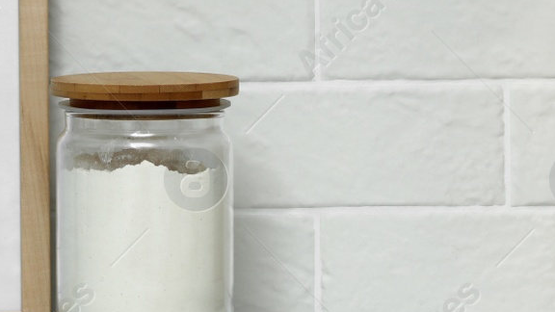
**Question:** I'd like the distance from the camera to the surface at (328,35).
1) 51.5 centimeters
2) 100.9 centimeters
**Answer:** 2

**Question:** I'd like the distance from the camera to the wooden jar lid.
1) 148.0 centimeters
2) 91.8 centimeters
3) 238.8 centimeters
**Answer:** 2

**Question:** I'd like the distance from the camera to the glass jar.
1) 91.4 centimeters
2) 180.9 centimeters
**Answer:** 1

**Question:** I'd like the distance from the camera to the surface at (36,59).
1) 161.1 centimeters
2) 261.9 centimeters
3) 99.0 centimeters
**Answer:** 3

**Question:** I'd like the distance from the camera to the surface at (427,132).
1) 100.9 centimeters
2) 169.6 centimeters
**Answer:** 1

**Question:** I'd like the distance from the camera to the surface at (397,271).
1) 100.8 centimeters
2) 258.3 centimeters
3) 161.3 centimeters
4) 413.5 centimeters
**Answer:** 1

